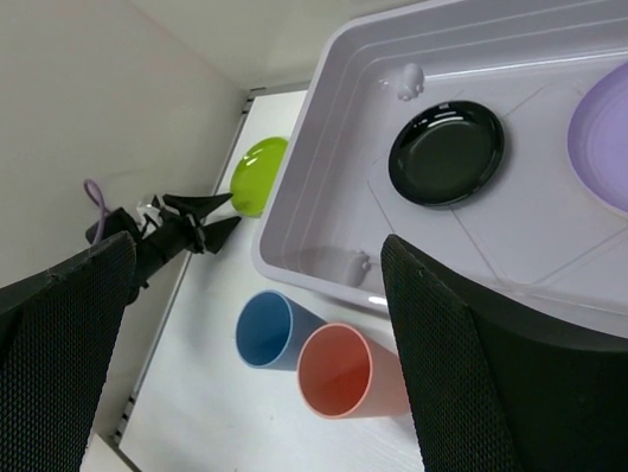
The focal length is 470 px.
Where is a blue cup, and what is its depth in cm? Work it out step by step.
Location: (273, 330)
Opposite edges: (251, 367), (293, 301)
Span in pixels = sqrt((293 - 251)**2 + (367 - 301)**2) = 78 px
Physical span ~ 9.0 cm
Depth = focal length * physical span / span in pixels = 470 * 9.0 / 78 = 54.2 cm
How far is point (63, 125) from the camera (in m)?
0.768
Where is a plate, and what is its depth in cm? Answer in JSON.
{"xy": [604, 133], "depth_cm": 47.4}
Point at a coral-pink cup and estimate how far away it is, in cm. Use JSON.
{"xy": [350, 376], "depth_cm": 50.1}
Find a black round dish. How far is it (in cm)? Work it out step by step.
Location: (447, 152)
Opposite edges: (404, 196), (489, 110)
Span in pixels = sqrt((489 - 404)**2 + (196 - 110)**2) = 121 px
Physical span ~ 14.6 cm
Depth = focal length * physical span / span in pixels = 470 * 14.6 / 121 = 56.7 cm
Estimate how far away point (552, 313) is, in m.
0.448
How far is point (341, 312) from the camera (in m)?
0.611
